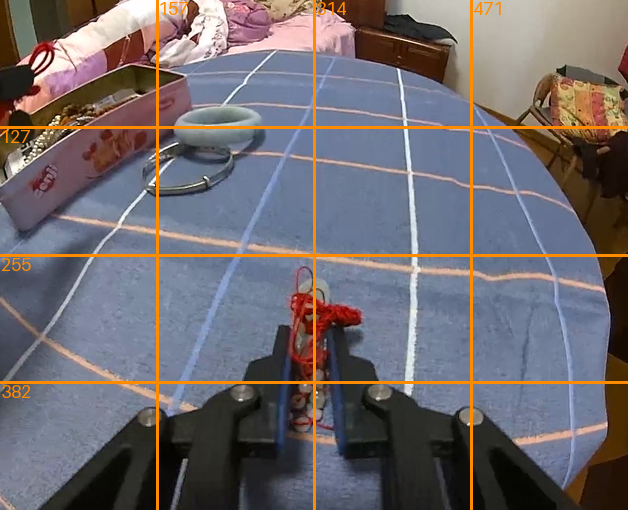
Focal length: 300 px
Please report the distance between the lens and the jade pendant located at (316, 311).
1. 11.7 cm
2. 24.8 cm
1
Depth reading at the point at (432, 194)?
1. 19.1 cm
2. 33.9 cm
1
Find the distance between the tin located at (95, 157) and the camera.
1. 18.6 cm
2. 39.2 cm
1
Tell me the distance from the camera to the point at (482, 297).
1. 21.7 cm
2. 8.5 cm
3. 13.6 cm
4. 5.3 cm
3
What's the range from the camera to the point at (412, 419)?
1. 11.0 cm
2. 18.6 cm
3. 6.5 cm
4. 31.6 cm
3
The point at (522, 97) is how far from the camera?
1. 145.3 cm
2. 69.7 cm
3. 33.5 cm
1
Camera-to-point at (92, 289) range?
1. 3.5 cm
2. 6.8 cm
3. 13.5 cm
3
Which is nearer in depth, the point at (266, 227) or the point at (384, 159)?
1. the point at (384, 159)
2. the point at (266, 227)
2
